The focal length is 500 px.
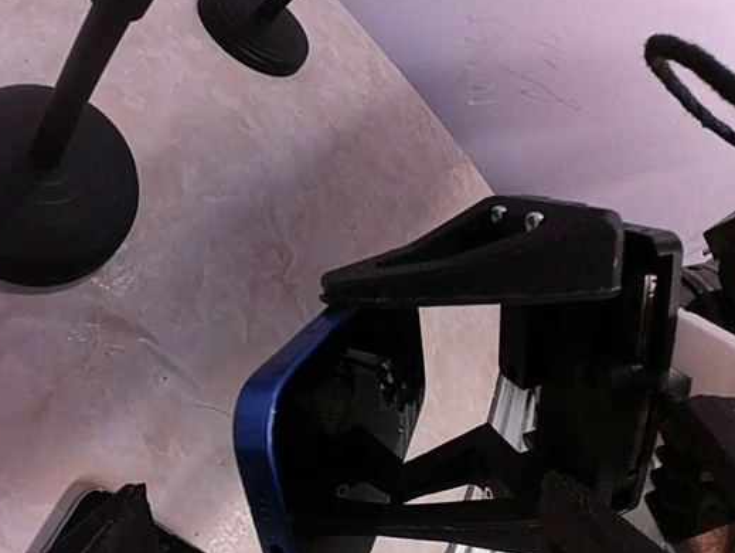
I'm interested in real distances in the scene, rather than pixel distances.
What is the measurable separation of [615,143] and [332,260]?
1.603ft

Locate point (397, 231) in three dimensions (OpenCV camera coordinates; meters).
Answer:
(0.025, -0.038, 0.427)

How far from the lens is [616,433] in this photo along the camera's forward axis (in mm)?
134

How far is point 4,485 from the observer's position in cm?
15.0

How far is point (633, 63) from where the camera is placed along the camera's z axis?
21.62 inches

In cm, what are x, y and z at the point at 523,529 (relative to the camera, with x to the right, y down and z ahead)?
(4.9, 7.9, 13.8)

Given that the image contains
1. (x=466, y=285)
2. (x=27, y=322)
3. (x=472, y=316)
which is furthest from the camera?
(x=472, y=316)

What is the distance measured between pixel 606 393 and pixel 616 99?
58.9 cm

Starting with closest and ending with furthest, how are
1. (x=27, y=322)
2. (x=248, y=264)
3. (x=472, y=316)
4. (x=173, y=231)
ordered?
(x=27, y=322), (x=173, y=231), (x=248, y=264), (x=472, y=316)

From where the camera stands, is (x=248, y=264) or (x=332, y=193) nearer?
(x=248, y=264)

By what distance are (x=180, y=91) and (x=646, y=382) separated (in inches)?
12.48

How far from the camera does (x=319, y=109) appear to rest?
421 mm

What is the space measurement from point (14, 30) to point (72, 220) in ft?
0.482

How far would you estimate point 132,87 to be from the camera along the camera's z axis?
27.9cm

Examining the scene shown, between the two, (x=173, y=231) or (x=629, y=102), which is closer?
(x=173, y=231)

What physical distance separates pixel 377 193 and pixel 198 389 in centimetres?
24.9

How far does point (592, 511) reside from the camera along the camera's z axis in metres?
0.077

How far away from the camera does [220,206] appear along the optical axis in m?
0.295

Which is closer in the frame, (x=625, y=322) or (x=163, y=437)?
(x=625, y=322)

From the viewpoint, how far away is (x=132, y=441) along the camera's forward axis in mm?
200

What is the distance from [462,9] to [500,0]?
0.053 meters

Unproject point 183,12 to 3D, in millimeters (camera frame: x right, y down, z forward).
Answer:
(-146, -212, 344)

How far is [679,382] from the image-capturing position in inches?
5.07
